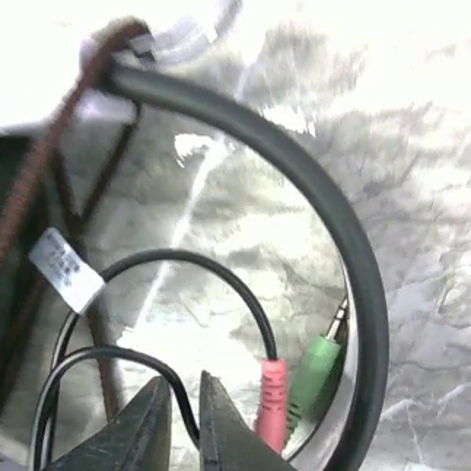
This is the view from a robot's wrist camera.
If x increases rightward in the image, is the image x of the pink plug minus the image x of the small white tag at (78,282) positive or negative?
positive
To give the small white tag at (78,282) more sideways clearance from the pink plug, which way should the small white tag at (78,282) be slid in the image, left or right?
left
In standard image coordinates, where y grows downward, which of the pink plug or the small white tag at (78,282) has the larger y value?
the pink plug
